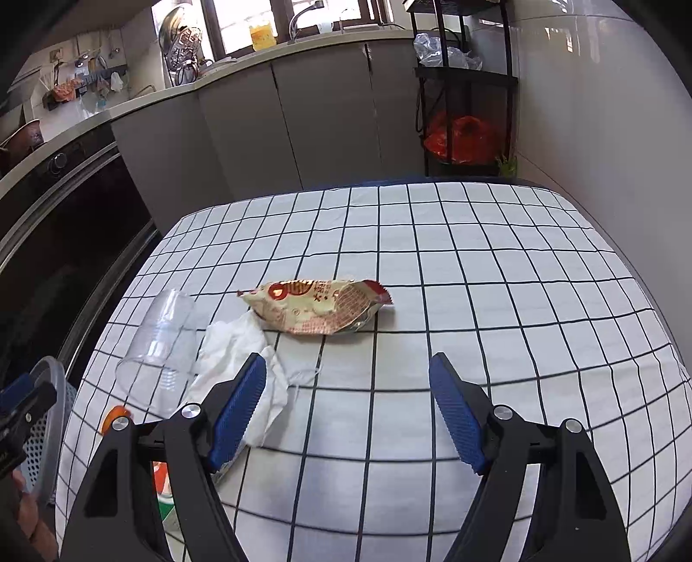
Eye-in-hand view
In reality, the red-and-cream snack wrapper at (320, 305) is 4.4 centimeters wide.
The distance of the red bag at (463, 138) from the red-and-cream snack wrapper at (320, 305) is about 64.7 centimeters.
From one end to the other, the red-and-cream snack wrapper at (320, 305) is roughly 10.2 centimeters.
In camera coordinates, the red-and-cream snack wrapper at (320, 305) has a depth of 21.1 centimeters.
